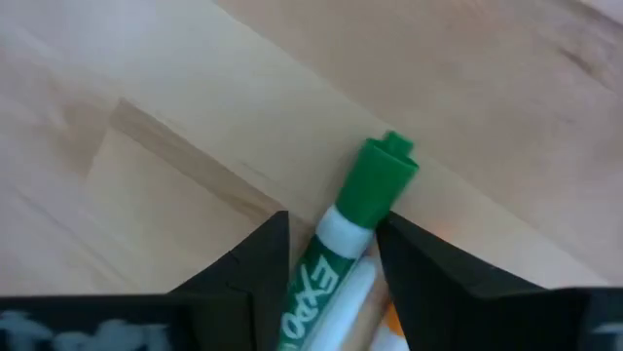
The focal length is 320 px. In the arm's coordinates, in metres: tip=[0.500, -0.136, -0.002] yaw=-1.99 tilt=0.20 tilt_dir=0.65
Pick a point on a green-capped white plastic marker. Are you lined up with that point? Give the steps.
Green-capped white plastic marker: pixel (384, 170)
Where the gripper would land: (340, 229)
Offset right in the picture ~ 0.013 m
Offset up in the picture ~ 0.024 m
Picture right, in the arm's axes = (cos(yaw), sin(yaw)) = (cos(-1.99), sin(-1.99)) = (-0.407, -0.913)
Picture up, in the arm's axes = (-sin(yaw), cos(yaw)) = (0.913, -0.407)
Move = offset right * picture right + offset up * picture up = 0.013 * (-0.407, -0.913) + 0.024 * (0.913, -0.407) = (0.017, -0.022) m
Target = tip + move = (0.500, -0.136) + (0.017, -0.022) = (0.517, -0.158) m
Length of the move = sqrt(0.017**2 + (-0.022)**2) = 0.028 m
Lined up (within 0.02 m)? 0.028 >= 0.02, so no
